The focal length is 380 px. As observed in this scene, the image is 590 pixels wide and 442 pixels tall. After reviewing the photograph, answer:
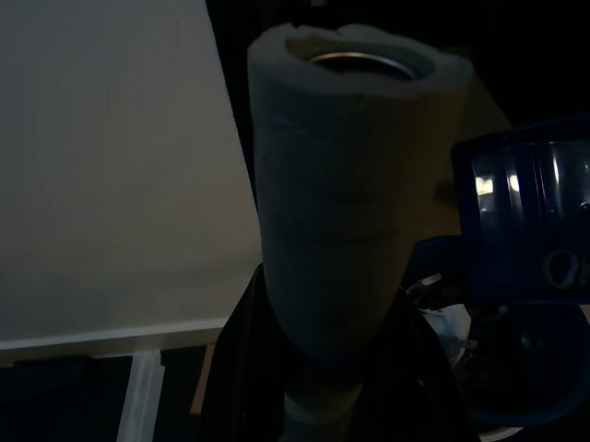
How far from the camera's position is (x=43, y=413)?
0.80m

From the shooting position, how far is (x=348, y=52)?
6.6cm

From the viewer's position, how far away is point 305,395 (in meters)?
0.08

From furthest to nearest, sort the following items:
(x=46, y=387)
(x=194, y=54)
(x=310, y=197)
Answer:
(x=46, y=387), (x=194, y=54), (x=310, y=197)

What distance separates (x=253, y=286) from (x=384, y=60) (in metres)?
0.05

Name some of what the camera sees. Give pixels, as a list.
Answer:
- grey foam-wrapped handle [336,184]
- dustpan [531,221]

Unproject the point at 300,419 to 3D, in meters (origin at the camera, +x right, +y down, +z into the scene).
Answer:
(0.001, 0.048, 0.090)

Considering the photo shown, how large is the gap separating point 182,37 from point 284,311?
330 millimetres

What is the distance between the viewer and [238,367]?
6.2 centimetres

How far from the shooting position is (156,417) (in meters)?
0.74

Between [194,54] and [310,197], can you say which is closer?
[310,197]

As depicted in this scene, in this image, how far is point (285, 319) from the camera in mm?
68

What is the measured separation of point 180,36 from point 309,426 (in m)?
0.33

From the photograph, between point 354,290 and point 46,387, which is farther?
point 46,387

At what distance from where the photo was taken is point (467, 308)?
67.6 centimetres

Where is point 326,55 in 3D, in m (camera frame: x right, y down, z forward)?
(0.005, -0.029, 0.065)

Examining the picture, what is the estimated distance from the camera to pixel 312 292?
0.201 feet

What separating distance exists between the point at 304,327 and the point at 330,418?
4.0 centimetres
